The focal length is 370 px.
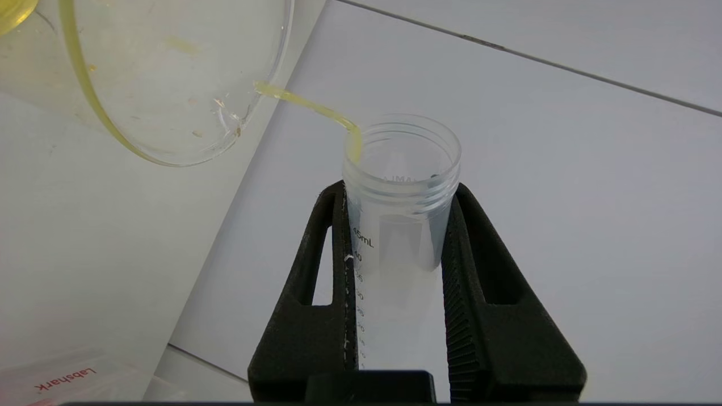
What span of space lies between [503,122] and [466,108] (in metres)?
0.039

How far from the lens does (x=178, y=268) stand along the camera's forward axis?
0.310 metres

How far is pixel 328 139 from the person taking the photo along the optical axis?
0.376 metres

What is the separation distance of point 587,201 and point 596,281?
0.075 meters

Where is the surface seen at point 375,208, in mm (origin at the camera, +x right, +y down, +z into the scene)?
(6, 2, 146)

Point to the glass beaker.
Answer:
(168, 84)

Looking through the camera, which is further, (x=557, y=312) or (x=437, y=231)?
(x=557, y=312)

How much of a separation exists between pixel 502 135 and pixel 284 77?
0.737ft

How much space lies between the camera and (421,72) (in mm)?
382

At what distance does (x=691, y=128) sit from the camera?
350mm

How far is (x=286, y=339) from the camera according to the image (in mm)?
103

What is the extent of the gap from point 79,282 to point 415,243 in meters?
0.199

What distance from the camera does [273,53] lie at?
1.092 feet

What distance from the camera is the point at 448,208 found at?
0.494ft

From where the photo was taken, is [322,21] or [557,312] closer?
[557,312]

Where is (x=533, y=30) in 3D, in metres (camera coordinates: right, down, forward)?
(0.178, -0.178, 0.379)

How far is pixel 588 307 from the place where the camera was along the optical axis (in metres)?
0.328

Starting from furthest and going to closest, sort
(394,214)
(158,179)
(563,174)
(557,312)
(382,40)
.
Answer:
(382,40), (563,174), (557,312), (158,179), (394,214)

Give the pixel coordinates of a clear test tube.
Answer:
(400,185)
